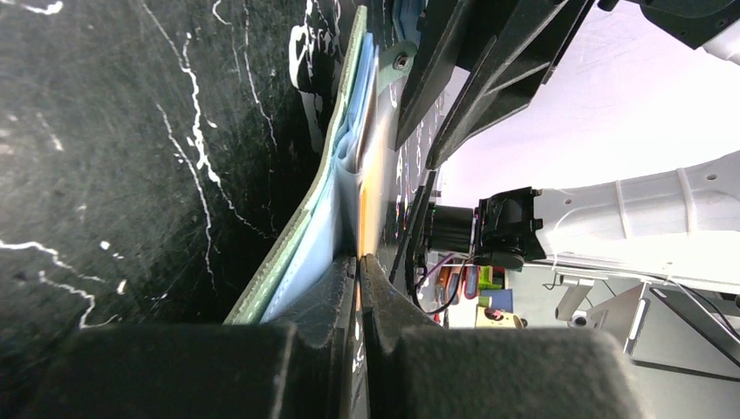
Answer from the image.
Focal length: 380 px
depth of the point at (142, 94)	70 mm
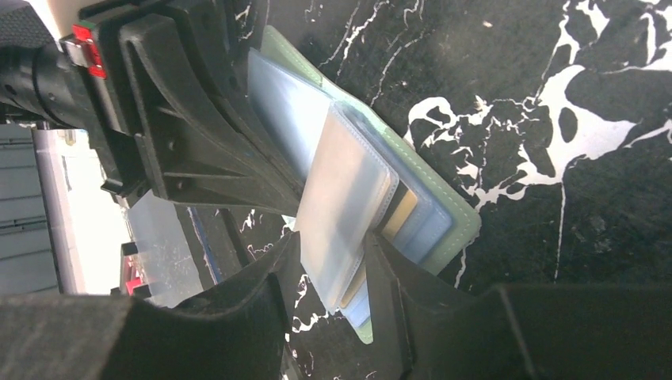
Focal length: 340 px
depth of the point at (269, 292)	86 mm
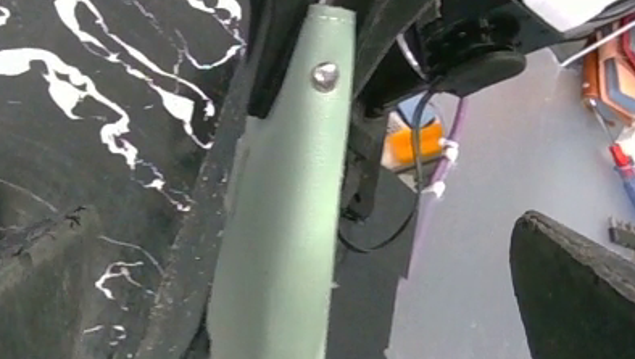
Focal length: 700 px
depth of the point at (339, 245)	417 mm
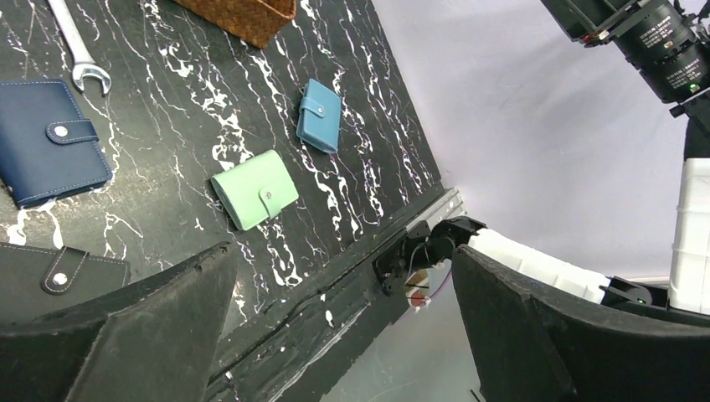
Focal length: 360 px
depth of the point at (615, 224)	715 mm
